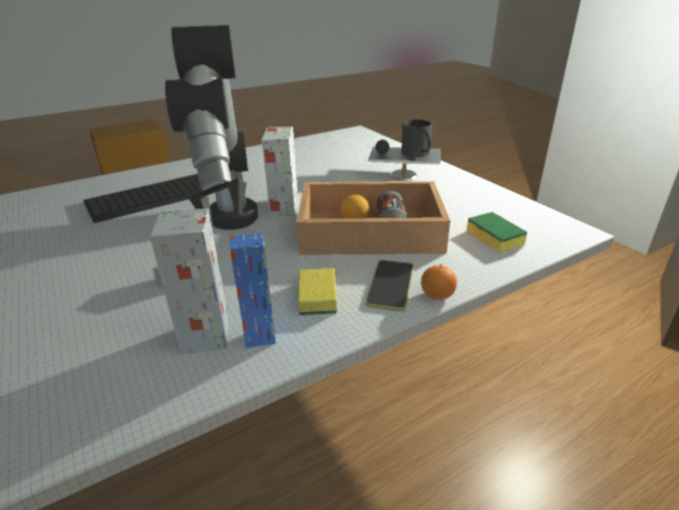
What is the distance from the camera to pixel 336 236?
0.92 m

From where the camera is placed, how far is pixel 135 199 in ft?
3.77

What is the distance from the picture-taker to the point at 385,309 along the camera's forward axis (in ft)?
2.58

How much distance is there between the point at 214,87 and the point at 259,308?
0.38 m

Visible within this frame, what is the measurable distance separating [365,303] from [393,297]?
5.0 centimetres

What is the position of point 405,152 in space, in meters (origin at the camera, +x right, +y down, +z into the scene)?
(0.176, -0.275, 1.237)

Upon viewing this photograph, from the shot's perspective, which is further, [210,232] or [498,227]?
[498,227]

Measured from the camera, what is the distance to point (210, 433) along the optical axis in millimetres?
1302

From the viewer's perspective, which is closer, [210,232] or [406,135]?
[210,232]

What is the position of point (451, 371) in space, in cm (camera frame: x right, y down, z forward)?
(35.7, 37.1, 148.1)

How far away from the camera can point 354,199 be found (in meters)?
1.02

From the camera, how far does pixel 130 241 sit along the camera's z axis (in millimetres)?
1006

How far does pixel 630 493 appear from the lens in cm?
112.9

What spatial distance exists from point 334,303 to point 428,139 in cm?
59.8

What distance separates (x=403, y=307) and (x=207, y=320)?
318 mm

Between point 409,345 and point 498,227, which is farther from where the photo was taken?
point 409,345

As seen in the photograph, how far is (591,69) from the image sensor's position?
2.01 m

